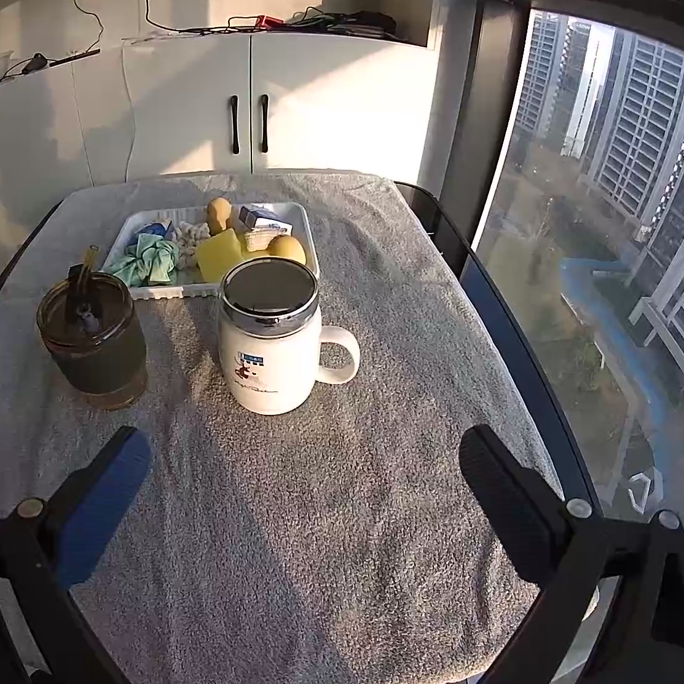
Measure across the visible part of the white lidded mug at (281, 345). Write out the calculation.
Physical size ≈ 13.1 cm
Edges: (238, 265), (309, 395)
Size in the image = √((309 - 238)² + (395 - 265)²) = 148 px
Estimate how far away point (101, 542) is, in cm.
7.3
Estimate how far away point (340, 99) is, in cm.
69.0
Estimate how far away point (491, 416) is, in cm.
34.2
